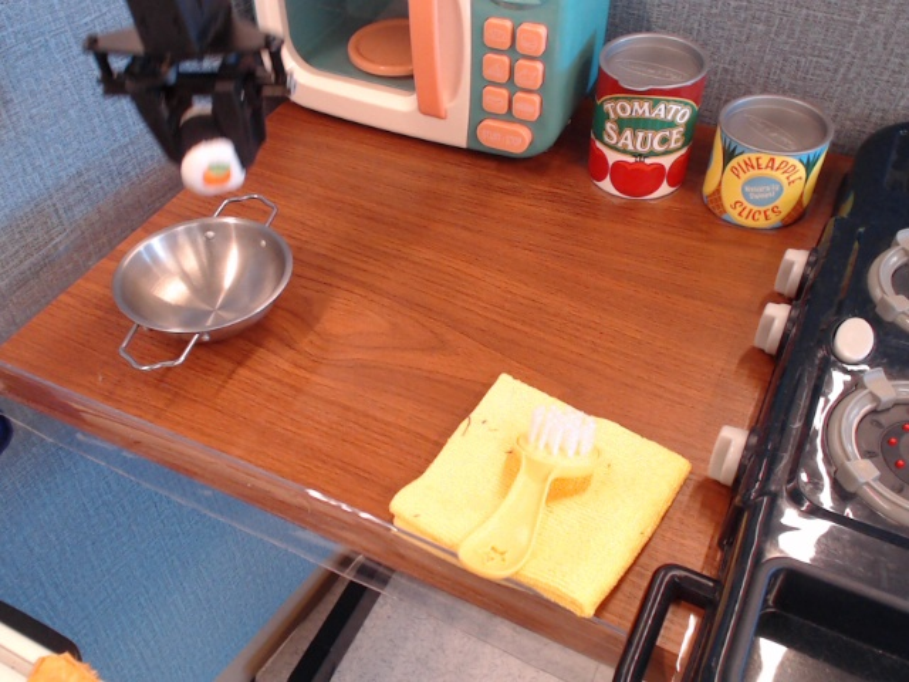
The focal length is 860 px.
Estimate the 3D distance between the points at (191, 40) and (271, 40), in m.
0.04
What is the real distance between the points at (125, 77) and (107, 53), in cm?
1.6
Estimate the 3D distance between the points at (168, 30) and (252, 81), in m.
0.04
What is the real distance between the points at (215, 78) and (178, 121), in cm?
3.9
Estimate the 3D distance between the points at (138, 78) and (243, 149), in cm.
5.9
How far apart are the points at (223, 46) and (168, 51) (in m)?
0.03
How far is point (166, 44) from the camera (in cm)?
40.0
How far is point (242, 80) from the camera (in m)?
0.41
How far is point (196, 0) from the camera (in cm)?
39.5
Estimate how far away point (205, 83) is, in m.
0.42
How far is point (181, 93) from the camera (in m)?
0.43
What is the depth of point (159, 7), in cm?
38.6
